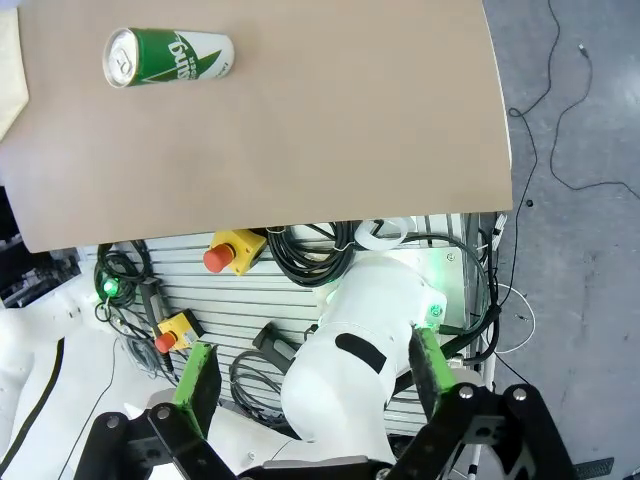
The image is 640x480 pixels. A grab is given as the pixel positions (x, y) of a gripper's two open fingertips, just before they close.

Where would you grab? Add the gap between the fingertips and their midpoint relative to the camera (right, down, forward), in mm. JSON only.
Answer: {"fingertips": [[146, 95], [149, 16]], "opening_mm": 74, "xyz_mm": [-150, -168, 260]}

